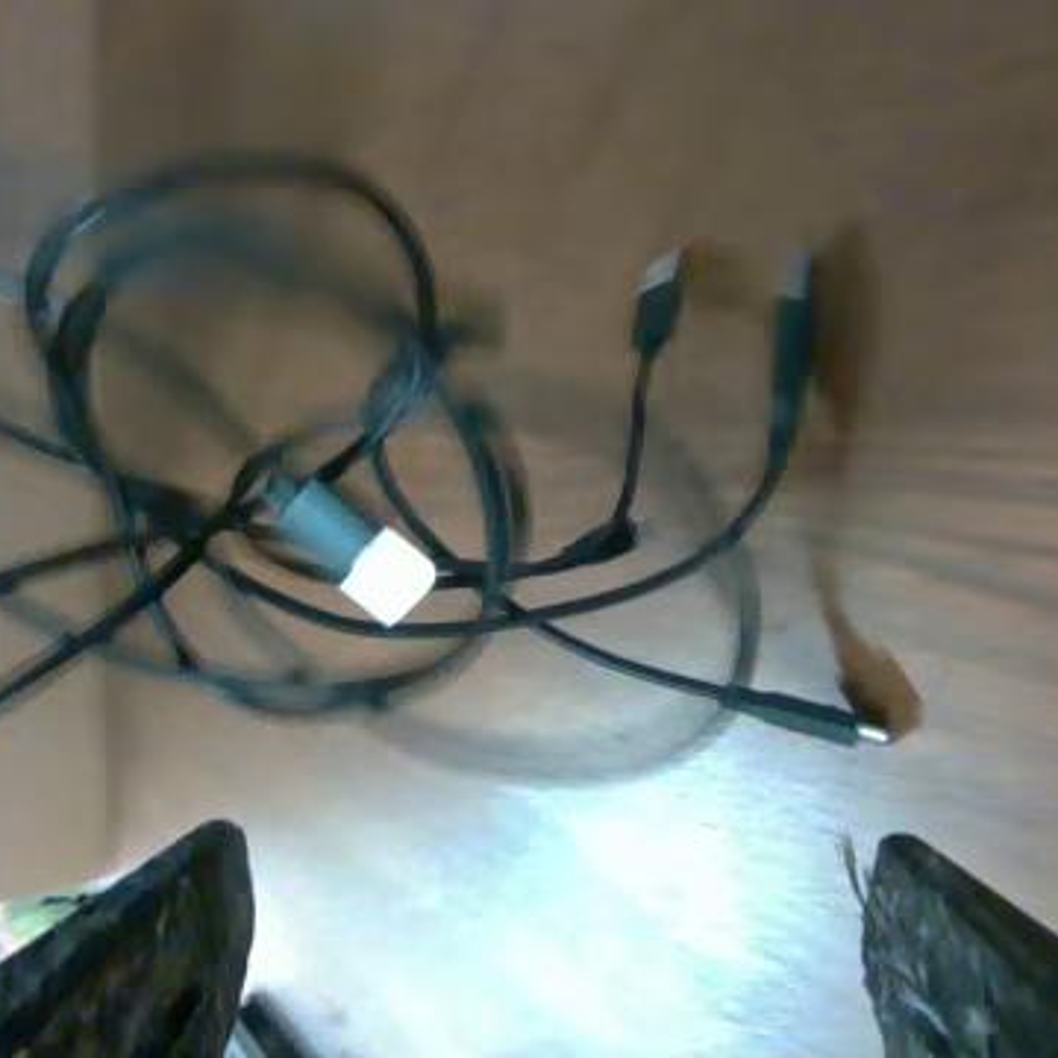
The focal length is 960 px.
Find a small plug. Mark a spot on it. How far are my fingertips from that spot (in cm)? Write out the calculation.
Where the fingertips would meet: pixel (566, 877), depth ~ 9.5 cm
Small plug: pixel (656, 307), depth ~ 28.5 cm
Ahead = object depth - fingertip depth = 28.5 - 9.5 = 19.0 cm
Right of the fingertips ~ 2.7 cm
Down from the fingertips ~ -10.0 cm
Straight-line distance = sqrt(ahead**2 + right**2 + down**2) = sqrt(19.0**2 + 2.7**2 + (-10.0)**2) = 21.6 cm
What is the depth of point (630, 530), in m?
0.297
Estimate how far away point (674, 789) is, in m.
0.288
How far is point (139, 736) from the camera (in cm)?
72.1
